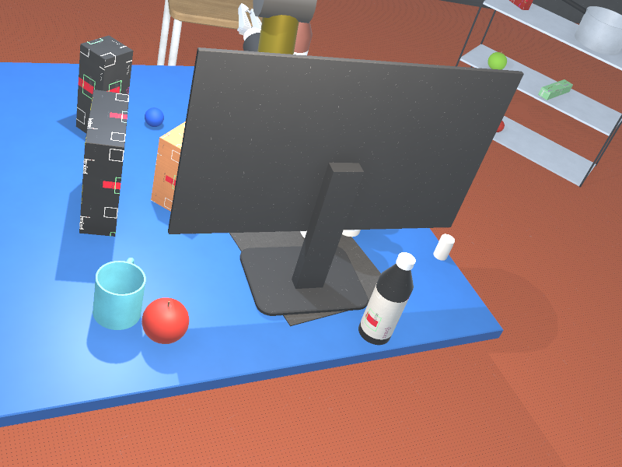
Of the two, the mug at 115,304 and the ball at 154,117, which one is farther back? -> the ball
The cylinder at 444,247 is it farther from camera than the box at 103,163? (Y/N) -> Y
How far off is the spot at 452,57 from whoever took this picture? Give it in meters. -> 3.96m
